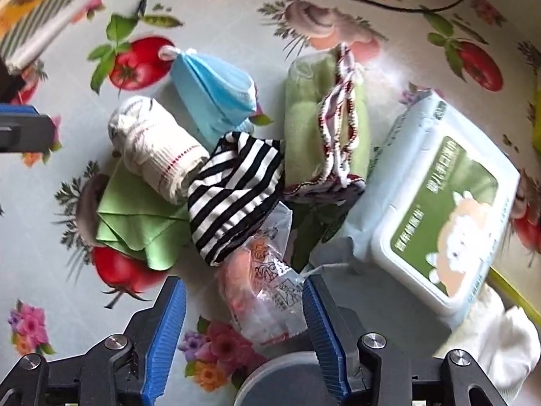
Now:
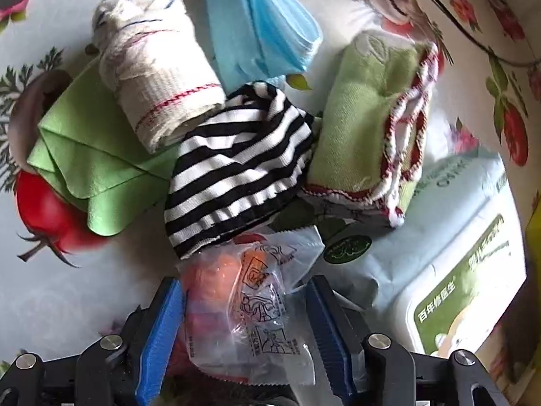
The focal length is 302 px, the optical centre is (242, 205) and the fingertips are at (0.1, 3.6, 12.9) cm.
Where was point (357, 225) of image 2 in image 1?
[346, 203]
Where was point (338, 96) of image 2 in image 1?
[289, 118]
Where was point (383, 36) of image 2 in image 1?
[305, 58]
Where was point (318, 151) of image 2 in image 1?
[285, 163]
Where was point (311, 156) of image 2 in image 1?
[283, 168]
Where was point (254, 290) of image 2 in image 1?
[261, 262]
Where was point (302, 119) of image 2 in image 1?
[268, 146]
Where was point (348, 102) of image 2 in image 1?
[295, 119]
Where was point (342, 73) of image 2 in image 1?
[288, 100]
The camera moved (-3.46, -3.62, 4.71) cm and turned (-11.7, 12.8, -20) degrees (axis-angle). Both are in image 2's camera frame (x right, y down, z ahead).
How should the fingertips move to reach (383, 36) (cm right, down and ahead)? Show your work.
Match in image 1: (305, 58)
Lens distortion: too large to triangulate
Estimated depth ≈ 13.9 cm
Right of the camera ≈ 8.1 cm
Down from the camera ≈ -9.6 cm
From the fingertips = (right, down, depth) - fingertips = (8.1, -9.6, 13.9) - (0.1, 3.6, 12.9) = (8.0, -13.2, 1.0) cm
Between the fingers? no
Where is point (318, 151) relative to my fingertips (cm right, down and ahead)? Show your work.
Match in image 1: (285, 163)
Lens distortion: small
Without the rotation = (285, 163) rotated by (11.7, -12.8, 20) degrees = (242, 106)
Shift in x = 242 - 318 = -76 px
Pixels from centre = 242 - 242 = 0 px
Depth = (focal length × move right - pixels from centre × move ahead) / shift = (302 × (-3.46) - 0 × 4.71) / (-76) = (-1044.92 - 0) / (-76) = -1044.92 / (-76) = 13.7 cm
Right of the camera ≈ 3.6 cm
Down from the camera ≈ -2.5 cm
From the fingertips = (right, down, depth) - fingertips = (3.6, -2.5, 13.7) - (0.1, 3.6, 12.9) = (3.5, -6.1, 0.8) cm
Between the fingers? no
